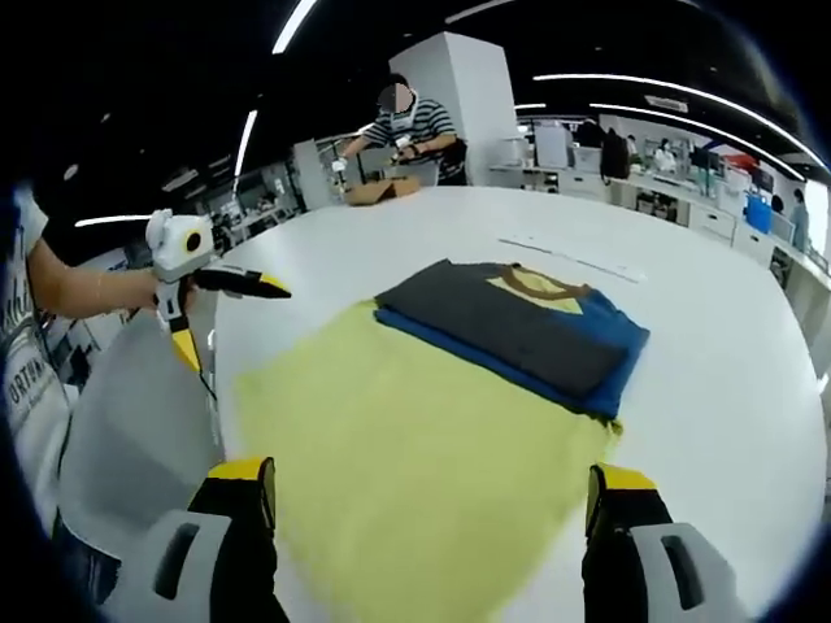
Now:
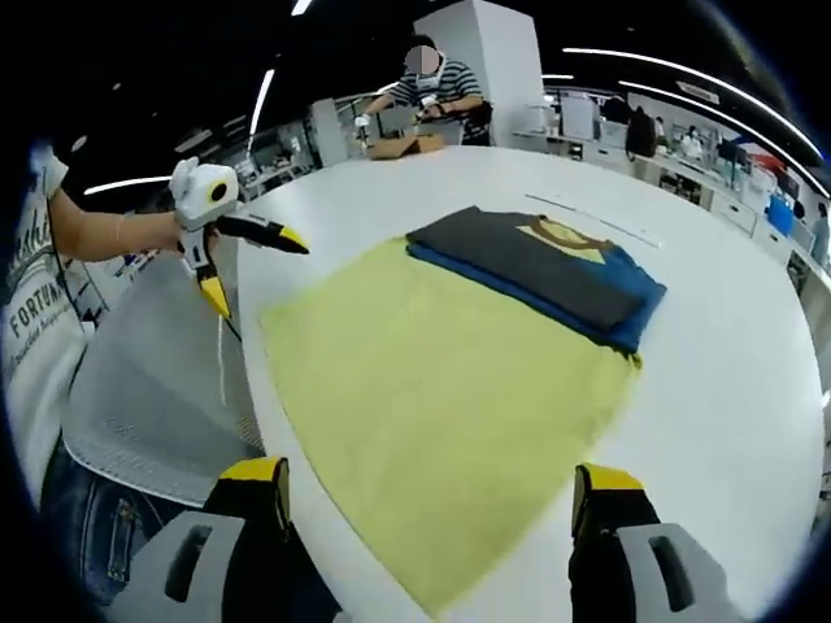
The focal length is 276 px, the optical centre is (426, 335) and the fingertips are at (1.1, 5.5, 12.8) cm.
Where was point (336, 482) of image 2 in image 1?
[317, 552]
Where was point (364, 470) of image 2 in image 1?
[339, 545]
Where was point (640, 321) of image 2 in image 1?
[621, 378]
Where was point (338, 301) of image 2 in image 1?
[307, 373]
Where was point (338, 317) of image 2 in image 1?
[306, 391]
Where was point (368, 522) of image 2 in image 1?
[350, 587]
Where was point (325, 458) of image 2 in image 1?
[303, 530]
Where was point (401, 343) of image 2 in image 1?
[368, 422]
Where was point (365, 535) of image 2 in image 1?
[348, 599]
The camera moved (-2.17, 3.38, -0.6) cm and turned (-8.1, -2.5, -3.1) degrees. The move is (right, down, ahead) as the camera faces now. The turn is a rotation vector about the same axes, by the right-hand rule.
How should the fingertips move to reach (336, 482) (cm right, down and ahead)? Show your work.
Match in image 1: (317, 552)
Lens distortion: too large to triangulate
Estimated depth ≈ 16.3 cm
Right of the camera ≈ -6.2 cm
Down from the camera ≈ 10.1 cm
From the fingertips = (right, down, depth) - fingertips = (-6.2, 10.1, 16.3) - (1.1, 5.5, 12.8) = (-7.3, 4.6, 3.5) cm
Between the fingers? no
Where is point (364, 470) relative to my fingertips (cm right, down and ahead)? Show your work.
Match in image 1: (339, 545)
Lens distortion: too large to triangulate
Estimated depth ≈ 16.7 cm
Right of the camera ≈ -4.2 cm
Down from the camera ≈ 9.2 cm
From the fingertips = (right, down, depth) - fingertips = (-4.2, 9.2, 16.7) - (1.1, 5.5, 12.8) = (-5.3, 3.7, 3.9) cm
Between the fingers? no
